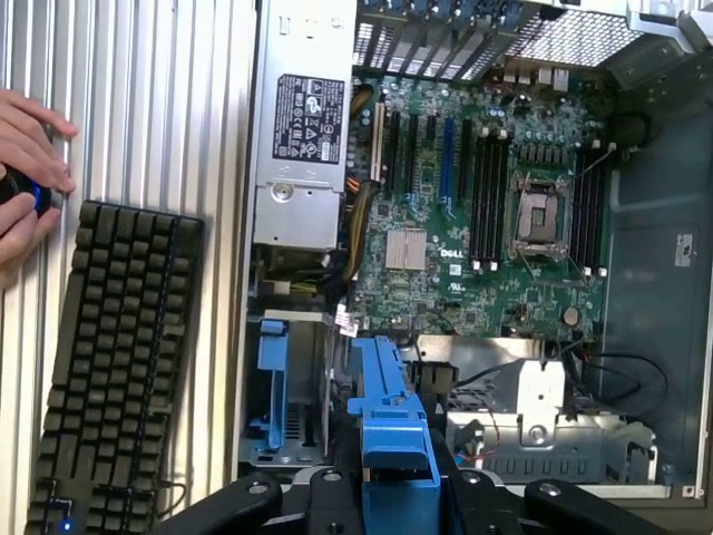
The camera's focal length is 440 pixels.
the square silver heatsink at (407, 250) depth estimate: 48.6 centimetres.
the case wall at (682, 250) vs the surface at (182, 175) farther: The surface at (182, 175).
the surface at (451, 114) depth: 49.7 centimetres.
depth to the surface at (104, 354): 44.8 centimetres.
